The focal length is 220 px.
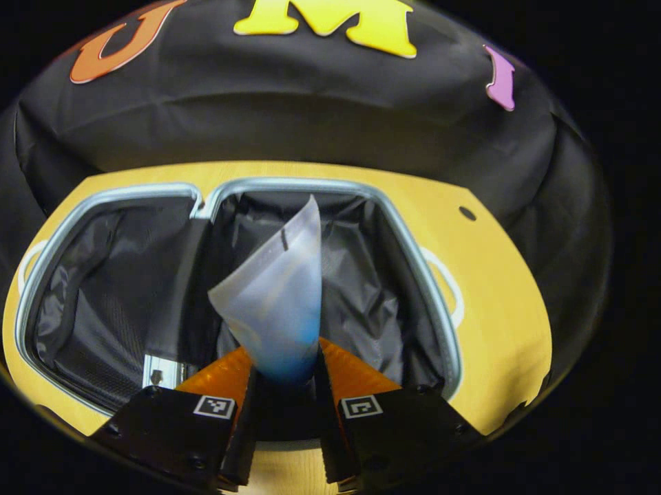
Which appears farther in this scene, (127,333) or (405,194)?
(405,194)

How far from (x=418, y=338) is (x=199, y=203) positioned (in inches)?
11.15

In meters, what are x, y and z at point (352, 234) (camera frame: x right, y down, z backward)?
(0.031, -0.021, -0.302)

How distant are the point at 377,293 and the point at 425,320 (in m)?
0.070

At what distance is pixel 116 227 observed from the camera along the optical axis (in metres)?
0.178

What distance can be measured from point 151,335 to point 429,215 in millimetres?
467

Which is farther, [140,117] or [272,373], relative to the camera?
[140,117]

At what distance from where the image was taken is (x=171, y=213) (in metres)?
0.211

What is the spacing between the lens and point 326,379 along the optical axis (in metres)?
0.089

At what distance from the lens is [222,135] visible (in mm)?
334

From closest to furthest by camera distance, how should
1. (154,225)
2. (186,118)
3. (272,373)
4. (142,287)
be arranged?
(272,373), (142,287), (154,225), (186,118)

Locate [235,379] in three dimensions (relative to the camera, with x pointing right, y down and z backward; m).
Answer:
(-0.043, 0.073, -0.080)

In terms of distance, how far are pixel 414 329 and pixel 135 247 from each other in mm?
317

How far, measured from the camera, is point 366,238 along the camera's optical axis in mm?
289

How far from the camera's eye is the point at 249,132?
346 millimetres

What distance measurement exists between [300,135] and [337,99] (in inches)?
4.47

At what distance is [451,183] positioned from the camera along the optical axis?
55.4 cm

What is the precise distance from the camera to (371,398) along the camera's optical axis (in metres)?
0.064

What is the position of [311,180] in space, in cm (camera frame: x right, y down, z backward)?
(-2.3, -10.1, -27.5)

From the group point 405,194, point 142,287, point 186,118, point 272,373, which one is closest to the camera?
point 272,373

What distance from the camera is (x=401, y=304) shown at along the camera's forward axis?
0.713 feet

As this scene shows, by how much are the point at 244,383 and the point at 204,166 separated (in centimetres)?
45.1

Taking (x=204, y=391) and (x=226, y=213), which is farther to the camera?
(x=226, y=213)
